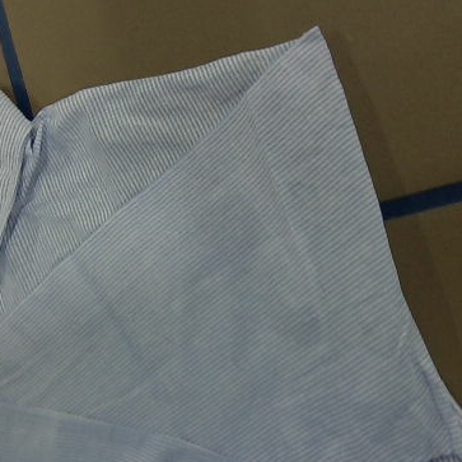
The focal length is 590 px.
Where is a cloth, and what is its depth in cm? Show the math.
Location: (173, 270)
Edge pixels: (166, 436), (273, 47)
Apparent size = sqrt((273 - 166)^2 + (436 - 47)^2) = 403 px
Actual size ≈ 23.4 cm
Depth = focal length * actual size / apparent size = 590 * 23.4 / 403 = 34.3 cm
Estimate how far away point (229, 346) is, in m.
0.33
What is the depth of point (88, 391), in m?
0.37
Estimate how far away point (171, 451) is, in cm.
35.4
